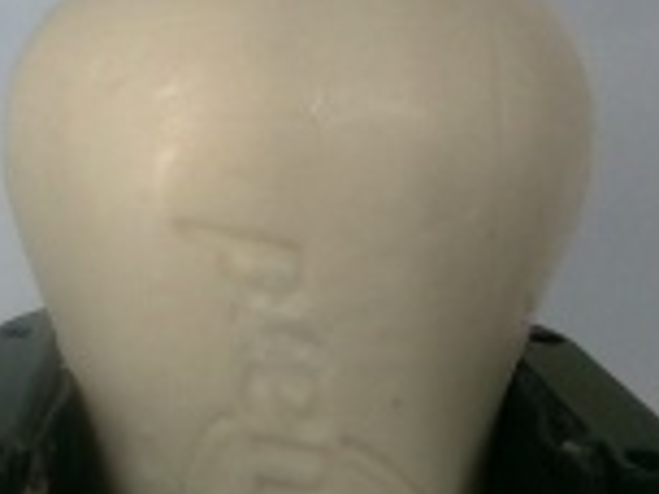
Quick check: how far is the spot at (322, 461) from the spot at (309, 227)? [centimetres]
1.8 cm

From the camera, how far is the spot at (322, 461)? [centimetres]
6.9 cm

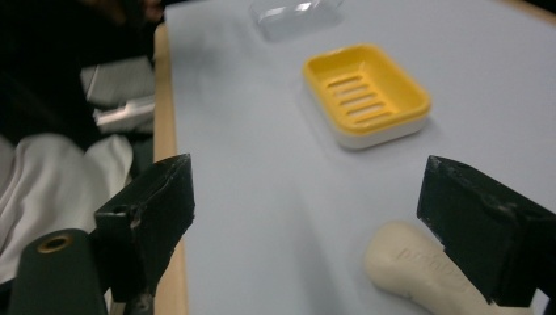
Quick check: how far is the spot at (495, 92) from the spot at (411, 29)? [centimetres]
16.0 cm

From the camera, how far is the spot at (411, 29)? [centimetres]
41.3 cm

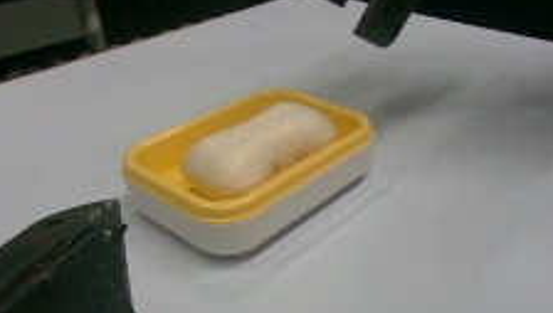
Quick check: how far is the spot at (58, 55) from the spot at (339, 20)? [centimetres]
163.0 cm

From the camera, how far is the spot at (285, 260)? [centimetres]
27.2 cm

